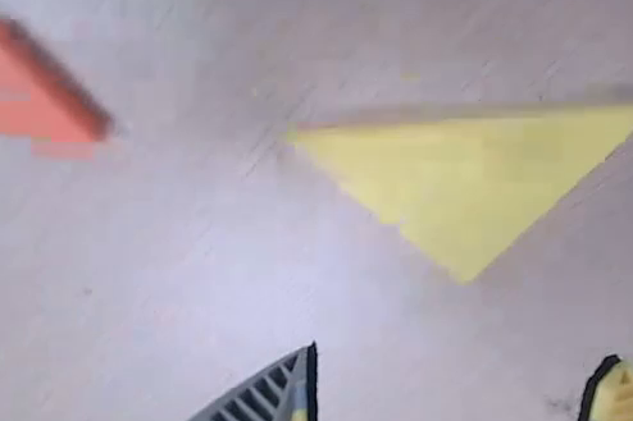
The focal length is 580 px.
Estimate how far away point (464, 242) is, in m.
0.17
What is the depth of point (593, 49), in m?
0.15
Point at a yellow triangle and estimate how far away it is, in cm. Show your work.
Position in the image: (474, 175)
Endpoints: (467, 106), (471, 279)
Span in the image = √((471 - 467)² + (279 - 106)²) = 173 px
Physical span ≈ 5.1 cm
Distance from the camera = focal length × physical span / span in the image = 580 × 5.1 / 173 = 17.1 cm
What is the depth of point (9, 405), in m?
0.18
